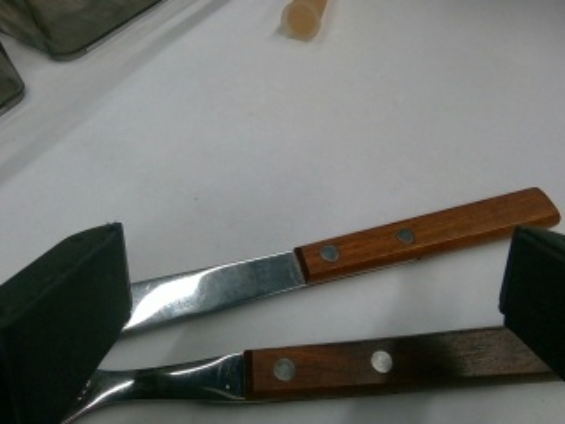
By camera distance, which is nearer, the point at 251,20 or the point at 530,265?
the point at 530,265

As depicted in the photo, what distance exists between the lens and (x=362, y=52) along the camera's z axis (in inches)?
8.16

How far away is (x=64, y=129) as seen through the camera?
0.159 metres

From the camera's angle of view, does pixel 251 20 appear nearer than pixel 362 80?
No

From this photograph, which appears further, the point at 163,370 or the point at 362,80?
the point at 362,80

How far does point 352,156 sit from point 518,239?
88mm

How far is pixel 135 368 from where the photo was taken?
0.354 ft

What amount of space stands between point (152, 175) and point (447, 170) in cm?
12.0

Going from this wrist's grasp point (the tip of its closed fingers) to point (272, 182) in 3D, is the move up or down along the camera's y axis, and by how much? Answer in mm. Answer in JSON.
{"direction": "up", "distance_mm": 19}

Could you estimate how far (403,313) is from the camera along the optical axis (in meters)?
0.123

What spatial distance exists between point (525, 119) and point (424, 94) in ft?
0.160

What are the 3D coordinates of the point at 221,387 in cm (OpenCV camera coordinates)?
(-1.6, 4.7, 10.2)

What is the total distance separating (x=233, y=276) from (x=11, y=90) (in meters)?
0.131

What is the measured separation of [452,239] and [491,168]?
0.055m

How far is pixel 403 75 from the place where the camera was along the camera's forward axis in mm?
198

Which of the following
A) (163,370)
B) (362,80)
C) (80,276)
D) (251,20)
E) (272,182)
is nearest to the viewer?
(80,276)

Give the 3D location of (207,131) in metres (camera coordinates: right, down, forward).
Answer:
(-0.032, -0.034, 0.164)

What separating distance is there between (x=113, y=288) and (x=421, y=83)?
0.177 m

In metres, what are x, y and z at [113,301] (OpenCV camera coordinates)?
(-0.034, 0.018, 0.076)

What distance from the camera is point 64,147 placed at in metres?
0.154

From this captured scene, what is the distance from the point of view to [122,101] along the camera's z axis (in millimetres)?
171

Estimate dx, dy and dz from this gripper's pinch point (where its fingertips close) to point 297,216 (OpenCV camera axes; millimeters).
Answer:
(-4, -6, 28)

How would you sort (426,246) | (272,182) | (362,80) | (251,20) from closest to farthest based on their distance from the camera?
1. (426,246)
2. (272,182)
3. (362,80)
4. (251,20)

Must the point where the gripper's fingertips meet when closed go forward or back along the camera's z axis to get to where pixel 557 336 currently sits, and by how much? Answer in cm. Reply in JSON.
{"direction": "back", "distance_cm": 4.1}

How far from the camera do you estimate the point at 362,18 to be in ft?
0.747

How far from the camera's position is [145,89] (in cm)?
17.7

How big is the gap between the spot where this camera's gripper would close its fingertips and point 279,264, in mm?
18
